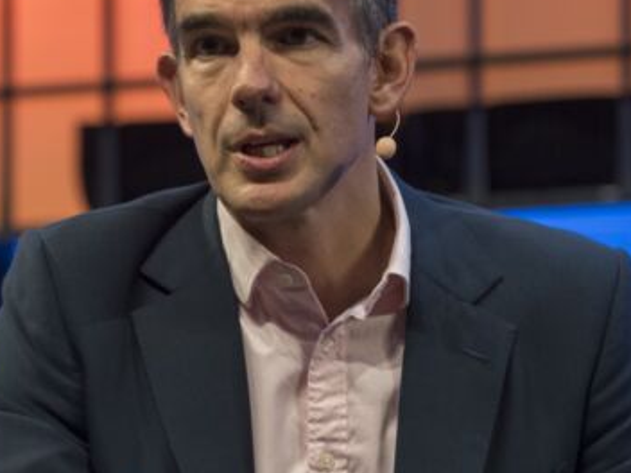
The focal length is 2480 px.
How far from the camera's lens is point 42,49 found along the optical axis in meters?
12.1

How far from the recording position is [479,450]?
2558 millimetres

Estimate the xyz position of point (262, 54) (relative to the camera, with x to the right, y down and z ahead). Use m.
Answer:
(-0.05, -0.18, 2.51)

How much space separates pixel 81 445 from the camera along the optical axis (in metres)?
2.55

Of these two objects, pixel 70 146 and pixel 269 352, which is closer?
pixel 269 352

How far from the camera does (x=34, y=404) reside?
2.56 meters

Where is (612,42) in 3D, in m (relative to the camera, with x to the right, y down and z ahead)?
(1.30, -0.85, 10.89)

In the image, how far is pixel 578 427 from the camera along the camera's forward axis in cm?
261

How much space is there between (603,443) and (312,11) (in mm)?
550

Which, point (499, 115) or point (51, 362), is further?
point (499, 115)

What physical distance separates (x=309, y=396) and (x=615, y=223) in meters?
8.24

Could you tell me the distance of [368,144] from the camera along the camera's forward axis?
2.65 meters

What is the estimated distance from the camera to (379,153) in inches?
108

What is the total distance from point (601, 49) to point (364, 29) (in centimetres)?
840

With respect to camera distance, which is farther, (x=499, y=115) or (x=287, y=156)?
(x=499, y=115)

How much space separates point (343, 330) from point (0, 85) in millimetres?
9777

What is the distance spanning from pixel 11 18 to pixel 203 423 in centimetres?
989

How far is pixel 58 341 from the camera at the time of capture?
2.59 m

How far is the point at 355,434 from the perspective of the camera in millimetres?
2583

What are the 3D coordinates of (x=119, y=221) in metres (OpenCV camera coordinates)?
(-0.21, -0.02, 2.71)

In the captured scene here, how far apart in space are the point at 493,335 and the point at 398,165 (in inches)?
330
